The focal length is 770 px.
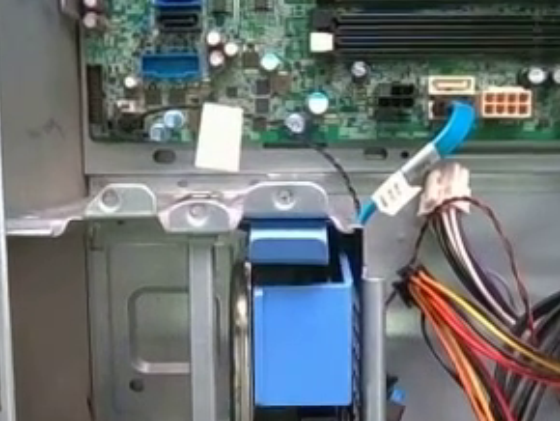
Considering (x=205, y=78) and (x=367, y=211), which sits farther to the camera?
(x=205, y=78)

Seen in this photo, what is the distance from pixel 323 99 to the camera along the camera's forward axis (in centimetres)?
29.6

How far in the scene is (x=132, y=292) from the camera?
322mm

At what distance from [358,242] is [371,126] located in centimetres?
13.8

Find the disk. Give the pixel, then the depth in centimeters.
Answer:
(304,335), 16.3 centimeters

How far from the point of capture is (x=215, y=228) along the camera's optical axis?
16.0 centimetres

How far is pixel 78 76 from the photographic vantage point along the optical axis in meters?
0.299

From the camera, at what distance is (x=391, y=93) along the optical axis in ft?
0.953

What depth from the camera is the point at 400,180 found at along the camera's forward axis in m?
0.254

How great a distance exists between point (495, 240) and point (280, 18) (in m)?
0.124

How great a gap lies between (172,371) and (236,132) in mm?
126

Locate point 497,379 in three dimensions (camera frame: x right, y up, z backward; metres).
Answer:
(0.078, -0.061, -0.271)

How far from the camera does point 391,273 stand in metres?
0.314

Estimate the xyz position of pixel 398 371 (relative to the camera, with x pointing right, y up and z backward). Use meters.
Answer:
(0.050, -0.068, -0.321)

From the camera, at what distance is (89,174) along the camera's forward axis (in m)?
0.310

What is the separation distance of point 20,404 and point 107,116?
0.400 feet

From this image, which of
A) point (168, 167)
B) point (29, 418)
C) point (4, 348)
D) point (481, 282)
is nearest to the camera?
point (4, 348)

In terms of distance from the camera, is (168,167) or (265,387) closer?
(265,387)
